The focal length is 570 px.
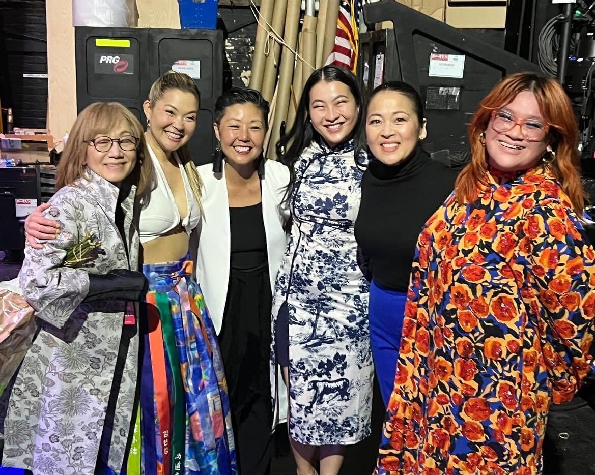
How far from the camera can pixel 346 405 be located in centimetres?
206

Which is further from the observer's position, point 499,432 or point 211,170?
point 211,170

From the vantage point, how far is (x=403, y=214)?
5.94 ft

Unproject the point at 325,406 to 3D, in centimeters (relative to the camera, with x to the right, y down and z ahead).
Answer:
(10, 61, 206)

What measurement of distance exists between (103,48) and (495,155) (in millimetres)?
2923

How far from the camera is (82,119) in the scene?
1.78 m

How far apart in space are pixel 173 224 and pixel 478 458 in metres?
1.21

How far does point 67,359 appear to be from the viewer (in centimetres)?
179

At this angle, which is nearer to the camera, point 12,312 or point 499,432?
point 499,432

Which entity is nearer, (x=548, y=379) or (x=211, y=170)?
(x=548, y=379)

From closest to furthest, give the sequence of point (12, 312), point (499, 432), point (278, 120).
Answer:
1. point (499, 432)
2. point (12, 312)
3. point (278, 120)

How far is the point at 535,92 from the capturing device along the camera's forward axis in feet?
4.72

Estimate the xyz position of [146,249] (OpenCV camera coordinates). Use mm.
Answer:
(-522, 43, 1966)

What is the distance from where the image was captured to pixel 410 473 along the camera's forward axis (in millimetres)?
1729

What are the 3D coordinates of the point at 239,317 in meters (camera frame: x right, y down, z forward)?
(-0.22, 0.31, 2.21)

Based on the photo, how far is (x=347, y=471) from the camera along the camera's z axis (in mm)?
2553

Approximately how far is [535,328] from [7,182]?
3.29 meters

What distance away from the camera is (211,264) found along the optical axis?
215 cm

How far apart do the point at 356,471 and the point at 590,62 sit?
293 centimetres

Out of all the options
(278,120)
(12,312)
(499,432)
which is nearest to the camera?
(499,432)

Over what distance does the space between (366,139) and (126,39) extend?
2254 mm

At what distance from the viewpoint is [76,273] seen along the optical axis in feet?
5.52

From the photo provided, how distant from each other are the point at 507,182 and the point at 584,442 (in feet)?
6.20
